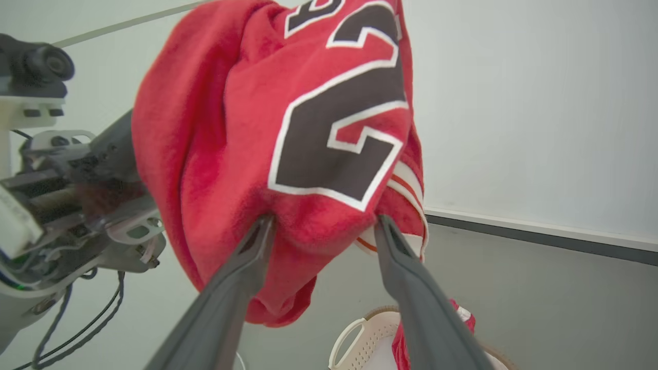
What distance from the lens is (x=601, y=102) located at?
1.335 feet

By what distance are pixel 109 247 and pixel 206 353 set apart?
4.88 inches

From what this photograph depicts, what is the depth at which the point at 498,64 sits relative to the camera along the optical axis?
491 mm

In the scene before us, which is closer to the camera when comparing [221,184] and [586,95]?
[221,184]

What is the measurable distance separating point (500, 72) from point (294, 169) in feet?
1.97

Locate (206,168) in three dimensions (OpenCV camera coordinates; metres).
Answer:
(-0.051, -0.015, 0.105)

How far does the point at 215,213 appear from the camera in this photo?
103 mm

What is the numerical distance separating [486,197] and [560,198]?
167mm

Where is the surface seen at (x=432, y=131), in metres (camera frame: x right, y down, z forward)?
(0.293, -0.206, 0.698)

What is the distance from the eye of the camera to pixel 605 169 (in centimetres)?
45.8

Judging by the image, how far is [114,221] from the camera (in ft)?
0.43

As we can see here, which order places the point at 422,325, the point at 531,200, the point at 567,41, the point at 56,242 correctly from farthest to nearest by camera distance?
the point at 531,200 → the point at 567,41 → the point at 56,242 → the point at 422,325

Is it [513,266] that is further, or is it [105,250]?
[513,266]

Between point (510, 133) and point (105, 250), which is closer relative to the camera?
point (105, 250)

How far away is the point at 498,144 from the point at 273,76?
653 mm

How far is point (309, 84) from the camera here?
0.306 ft

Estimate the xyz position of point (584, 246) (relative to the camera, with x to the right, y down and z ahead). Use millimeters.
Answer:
(609, 99, 562)

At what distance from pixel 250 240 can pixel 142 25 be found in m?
0.80

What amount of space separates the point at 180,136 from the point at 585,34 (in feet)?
1.98

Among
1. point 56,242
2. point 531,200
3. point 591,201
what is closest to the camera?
point 56,242

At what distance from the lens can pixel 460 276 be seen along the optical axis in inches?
28.08

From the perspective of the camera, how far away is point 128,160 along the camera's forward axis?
0.11m

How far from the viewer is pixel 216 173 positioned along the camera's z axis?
10.6cm
